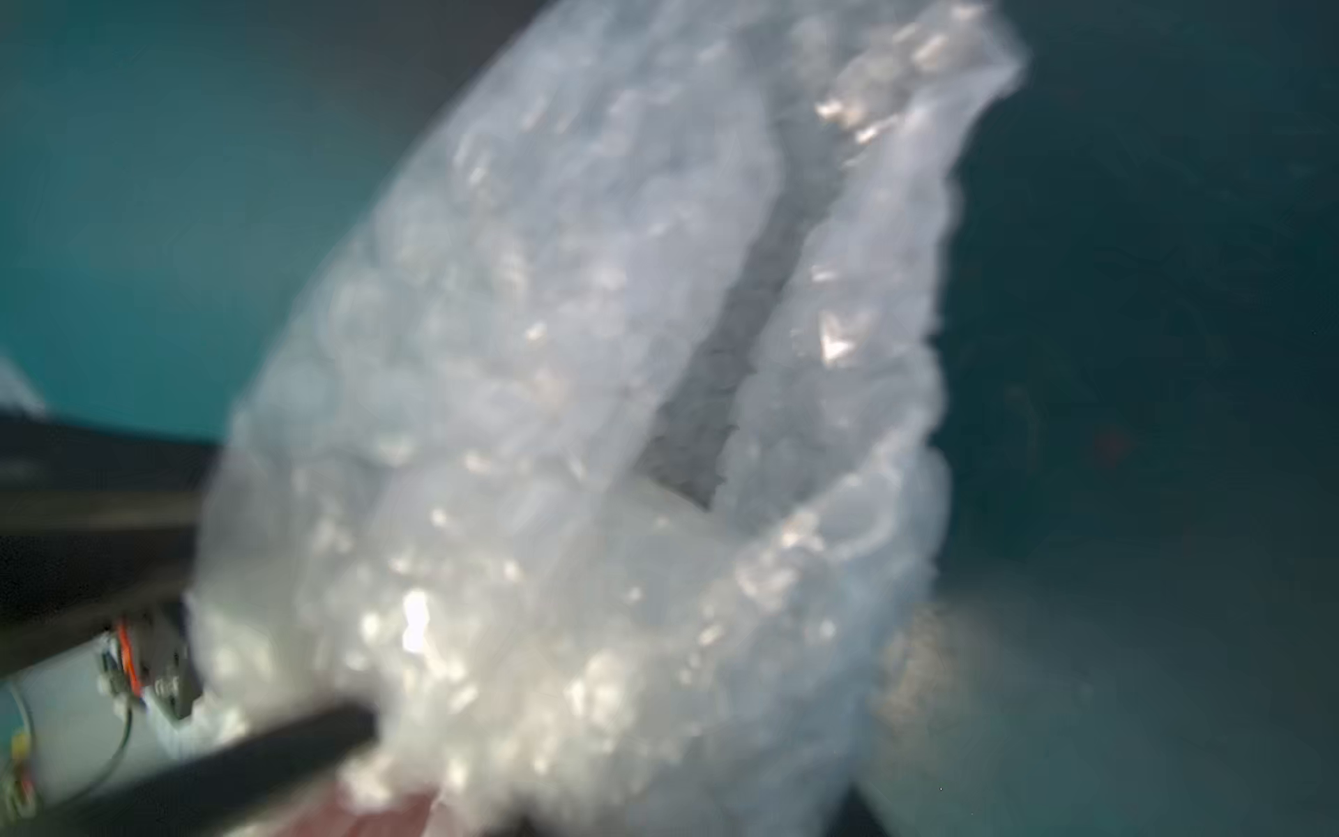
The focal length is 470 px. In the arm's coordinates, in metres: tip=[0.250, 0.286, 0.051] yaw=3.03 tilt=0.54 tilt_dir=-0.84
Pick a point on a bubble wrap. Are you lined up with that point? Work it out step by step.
Bubble wrap: pixel (611, 652)
Where the gripper would land: (732, 578)
Error right in the image ≈ 0.002 m
Error up in the image ≈ 0.018 m (measured parallel to the ground, though from here the point appears below the landing spot)
Image right, in the arm's axes = (cos(yaw), sin(yaw)) = (cos(3.03), sin(3.03)) = (-0.994, 0.111)
Image up, in the arm's axes = (-sin(yaw), cos(yaw)) = (-0.111, -0.994)
Move = error right * image right + error up * image up = 0.002 * (-0.994, 0.111) + 0.018 * (-0.111, -0.994) = (-0.004, -0.018) m
Goal = tip + move = (0.250, 0.286) + (-0.004, -0.018) = (0.246, 0.268) m
Distance to move = sqrt((-0.004)^2 + (-0.018)^2) = 0.018 m
Lined up (within 0.02 m)? 0.018 < 0.02, so yes
